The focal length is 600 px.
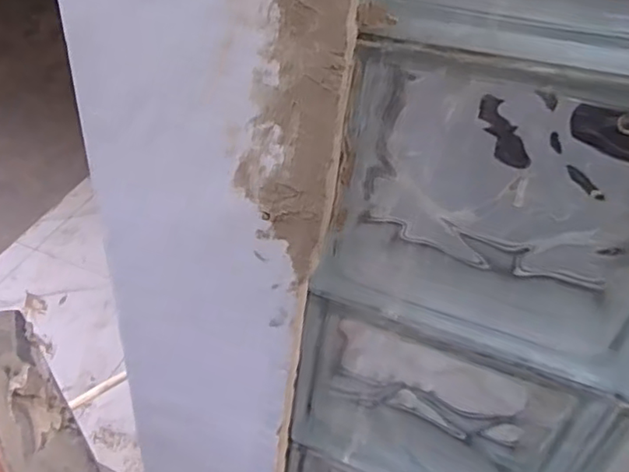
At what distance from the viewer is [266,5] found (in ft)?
0.947

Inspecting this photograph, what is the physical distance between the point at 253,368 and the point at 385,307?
0.124 m

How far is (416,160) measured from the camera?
341 millimetres

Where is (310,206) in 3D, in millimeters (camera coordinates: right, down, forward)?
(-4, -18, 355)

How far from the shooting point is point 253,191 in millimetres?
363

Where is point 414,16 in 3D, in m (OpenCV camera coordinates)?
(0.045, -0.104, 0.295)

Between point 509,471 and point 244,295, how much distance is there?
0.236 meters

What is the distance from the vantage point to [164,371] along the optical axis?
529 millimetres

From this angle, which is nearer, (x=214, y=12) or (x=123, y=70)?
(x=214, y=12)

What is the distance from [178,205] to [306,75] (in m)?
0.143

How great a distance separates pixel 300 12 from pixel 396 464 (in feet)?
1.281

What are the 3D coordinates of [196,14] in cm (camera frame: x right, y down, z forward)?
(-6.2, -11.7, 30.6)

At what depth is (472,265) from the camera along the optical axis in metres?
0.381

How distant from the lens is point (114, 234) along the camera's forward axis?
0.442 m

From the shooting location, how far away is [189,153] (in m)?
0.367

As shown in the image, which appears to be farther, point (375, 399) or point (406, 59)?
point (375, 399)

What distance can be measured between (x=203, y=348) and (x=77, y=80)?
240 mm

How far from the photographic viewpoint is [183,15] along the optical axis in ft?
1.016

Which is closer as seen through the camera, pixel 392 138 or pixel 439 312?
pixel 392 138

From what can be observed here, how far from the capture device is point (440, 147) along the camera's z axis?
33.2 centimetres

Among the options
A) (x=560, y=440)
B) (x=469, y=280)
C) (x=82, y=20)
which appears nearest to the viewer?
(x=82, y=20)

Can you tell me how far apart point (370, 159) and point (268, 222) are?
0.074 m

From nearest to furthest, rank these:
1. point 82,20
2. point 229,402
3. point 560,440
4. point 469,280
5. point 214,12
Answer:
1. point 214,12
2. point 82,20
3. point 469,280
4. point 560,440
5. point 229,402
